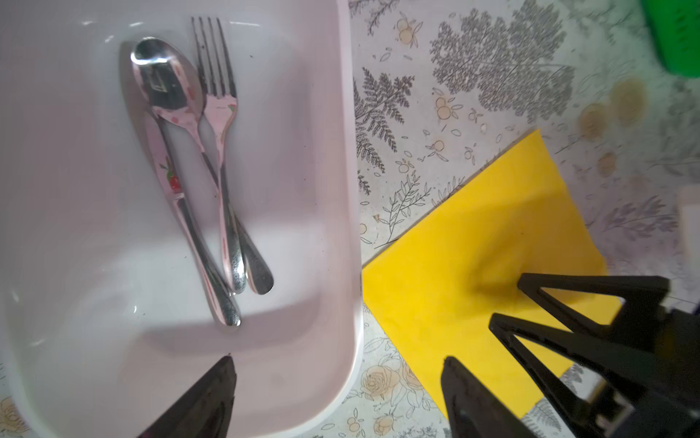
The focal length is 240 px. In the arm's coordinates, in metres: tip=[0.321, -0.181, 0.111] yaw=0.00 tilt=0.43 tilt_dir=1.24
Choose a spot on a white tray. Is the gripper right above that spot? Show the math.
White tray: at (113, 336)
Going straight down, the gripper lands at: (318, 290)
Error right in the image ≈ -0.139 m
Error up in the image ≈ -0.021 m
Image right, in the arm's axes = (cos(yaw), sin(yaw)) = (cos(0.00), sin(0.00)) = (1.000, 0.000)
Image up, in the arm's axes = (-sin(yaw), cos(yaw)) = (0.000, 1.000)
Move = error right * image right + error up * image up = -0.139 * (1.000, 0.000) + (-0.021) * (0.000, 1.000) = (-0.139, -0.021) m
Goal = tip + move = (0.321, -0.181) + (-0.139, -0.021) = (0.182, -0.202) m
Distance to move = sqrt((-0.139)^2 + (-0.021)^2) = 0.141 m
Lined up (within 0.02 m)? 0.141 >= 0.02, so no
